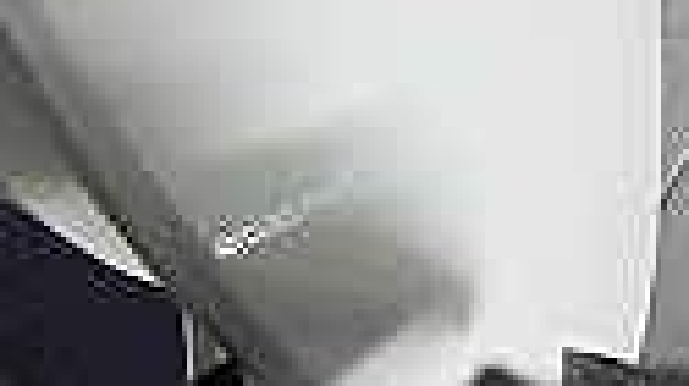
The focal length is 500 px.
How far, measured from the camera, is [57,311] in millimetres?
803

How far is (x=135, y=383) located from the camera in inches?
41.23

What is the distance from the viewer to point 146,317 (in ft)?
3.22

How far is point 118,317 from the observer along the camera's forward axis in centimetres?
92.1

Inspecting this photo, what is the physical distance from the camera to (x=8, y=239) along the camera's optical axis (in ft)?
2.24

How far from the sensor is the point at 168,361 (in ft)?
3.62

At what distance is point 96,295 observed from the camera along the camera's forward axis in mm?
856

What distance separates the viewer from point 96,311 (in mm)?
873

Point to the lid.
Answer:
(421, 113)

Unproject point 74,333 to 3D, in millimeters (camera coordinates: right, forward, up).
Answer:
(-474, 851, -247)
